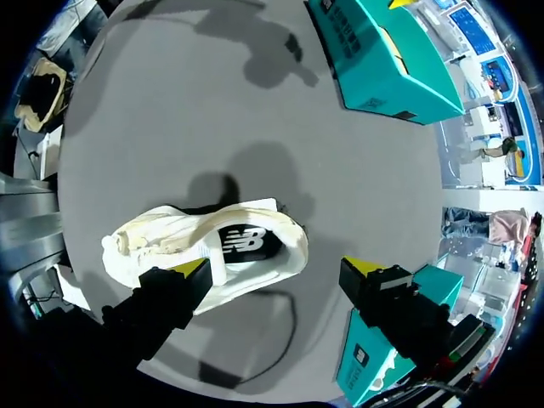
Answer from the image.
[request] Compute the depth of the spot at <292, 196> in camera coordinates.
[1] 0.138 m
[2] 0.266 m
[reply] [2] 0.266 m
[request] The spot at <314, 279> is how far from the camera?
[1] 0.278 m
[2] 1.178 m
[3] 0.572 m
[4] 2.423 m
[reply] [1] 0.278 m
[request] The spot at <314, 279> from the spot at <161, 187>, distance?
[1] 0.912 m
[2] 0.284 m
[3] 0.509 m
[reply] [2] 0.284 m
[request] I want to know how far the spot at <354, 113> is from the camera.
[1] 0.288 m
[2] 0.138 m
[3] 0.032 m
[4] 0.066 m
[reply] [1] 0.288 m
